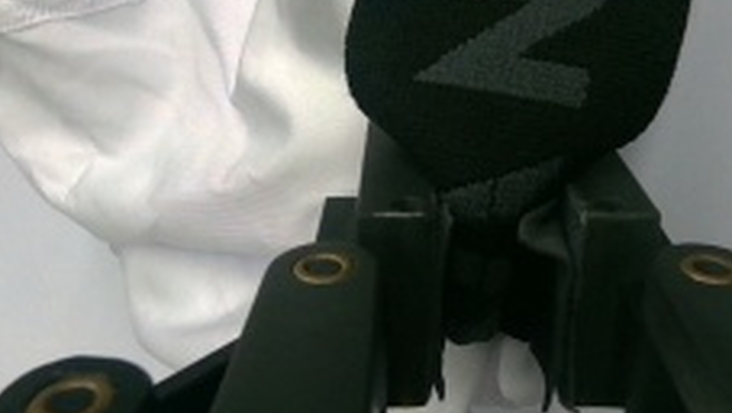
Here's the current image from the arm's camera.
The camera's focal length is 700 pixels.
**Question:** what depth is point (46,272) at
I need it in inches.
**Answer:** 12.0 inches

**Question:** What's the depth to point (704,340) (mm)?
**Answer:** 63 millimeters

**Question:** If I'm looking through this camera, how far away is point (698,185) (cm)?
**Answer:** 17.7 centimeters

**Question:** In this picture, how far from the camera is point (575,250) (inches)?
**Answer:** 3.2 inches

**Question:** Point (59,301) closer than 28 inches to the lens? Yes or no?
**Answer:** Yes

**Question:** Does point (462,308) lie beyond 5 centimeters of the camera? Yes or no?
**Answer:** Yes

